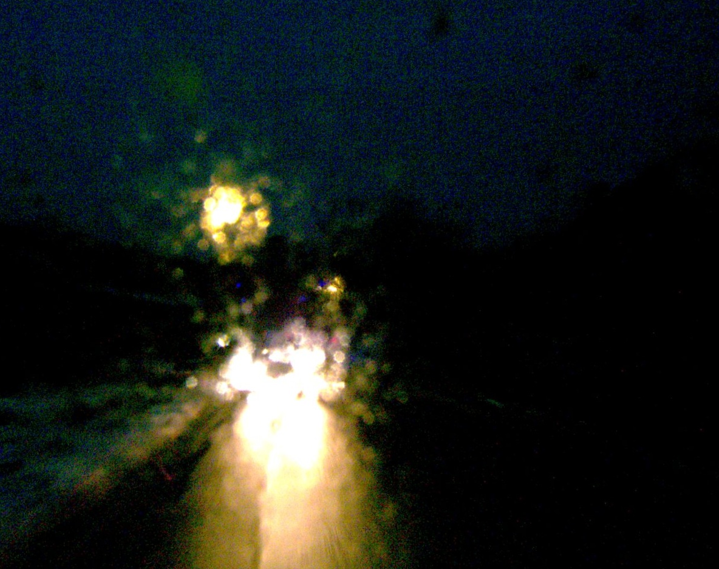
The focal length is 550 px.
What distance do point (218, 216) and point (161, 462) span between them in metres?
14.7

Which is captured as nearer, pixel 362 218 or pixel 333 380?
pixel 333 380

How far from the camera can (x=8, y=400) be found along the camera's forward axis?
1395cm

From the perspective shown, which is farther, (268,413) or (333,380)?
(333,380)

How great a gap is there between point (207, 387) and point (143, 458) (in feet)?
37.6

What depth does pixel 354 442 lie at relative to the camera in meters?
9.12

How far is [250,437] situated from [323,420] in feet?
8.38

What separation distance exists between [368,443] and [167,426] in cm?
374

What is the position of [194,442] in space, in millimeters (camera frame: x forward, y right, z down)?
(8577, -2685, 2568)

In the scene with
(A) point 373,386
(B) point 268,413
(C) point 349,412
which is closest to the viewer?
(B) point 268,413

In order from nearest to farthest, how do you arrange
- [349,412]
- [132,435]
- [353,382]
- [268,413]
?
[132,435], [268,413], [349,412], [353,382]

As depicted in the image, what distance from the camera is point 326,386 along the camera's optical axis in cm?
2009

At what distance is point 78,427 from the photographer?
33.3ft

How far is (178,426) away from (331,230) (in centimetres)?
2611

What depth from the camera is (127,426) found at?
9.96 metres

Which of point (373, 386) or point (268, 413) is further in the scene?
point (373, 386)

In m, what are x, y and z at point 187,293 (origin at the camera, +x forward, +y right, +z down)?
(46.34, -14.79, 0.65)

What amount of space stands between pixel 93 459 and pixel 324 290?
85.5ft

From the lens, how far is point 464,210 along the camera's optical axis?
3259 cm

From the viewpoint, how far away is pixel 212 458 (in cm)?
749

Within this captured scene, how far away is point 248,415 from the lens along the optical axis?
11742 millimetres

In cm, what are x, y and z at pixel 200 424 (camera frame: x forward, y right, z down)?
(1037, -311, 273)

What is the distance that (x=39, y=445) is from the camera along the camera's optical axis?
28.0 feet
